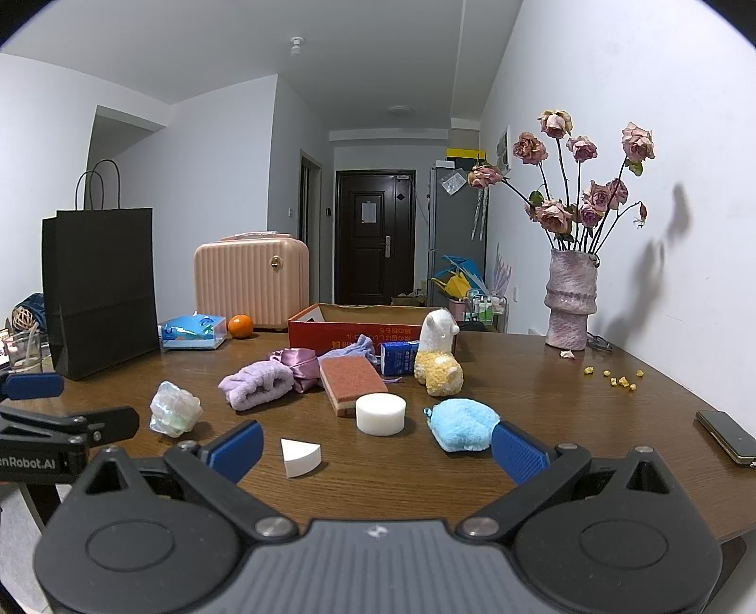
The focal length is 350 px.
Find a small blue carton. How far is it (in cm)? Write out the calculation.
Pixel: (397, 354)
Edges: (399, 341), (399, 375)
Span in the image = 375 - 341 = 34 px
Real span ≈ 5.9 cm
Depth = focal length × real span / span in the image = 350 × 5.9 / 34 = 60.7 cm
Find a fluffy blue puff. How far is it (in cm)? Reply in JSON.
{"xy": [460, 425], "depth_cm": 36.1}
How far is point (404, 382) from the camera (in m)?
0.568
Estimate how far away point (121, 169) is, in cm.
289.1
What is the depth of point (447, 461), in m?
0.350
